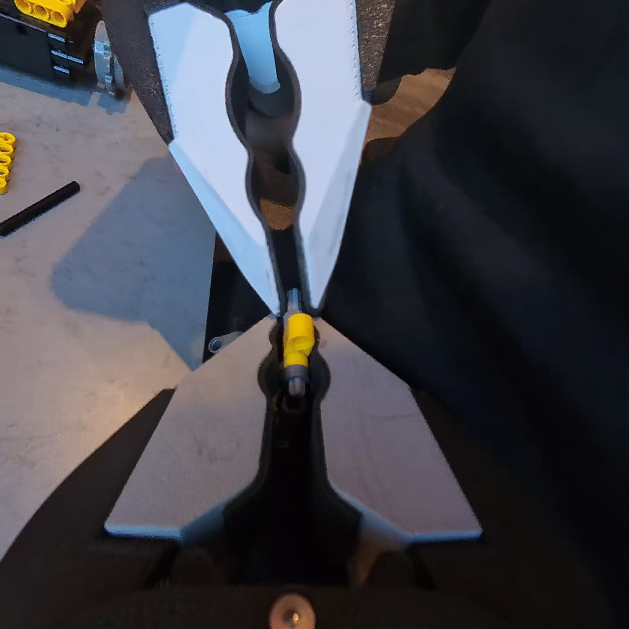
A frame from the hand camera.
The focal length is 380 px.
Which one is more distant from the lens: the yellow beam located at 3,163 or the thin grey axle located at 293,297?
The yellow beam, I'd say.

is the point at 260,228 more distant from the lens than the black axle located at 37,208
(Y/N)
N

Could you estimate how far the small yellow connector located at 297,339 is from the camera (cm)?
Looks like 11.2 centimetres.

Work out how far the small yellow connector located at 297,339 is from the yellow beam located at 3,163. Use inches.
Around 7.4 inches, point to point.

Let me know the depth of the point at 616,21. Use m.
The depth is 0.119 metres.

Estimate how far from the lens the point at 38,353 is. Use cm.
It's 14.8 centimetres away.

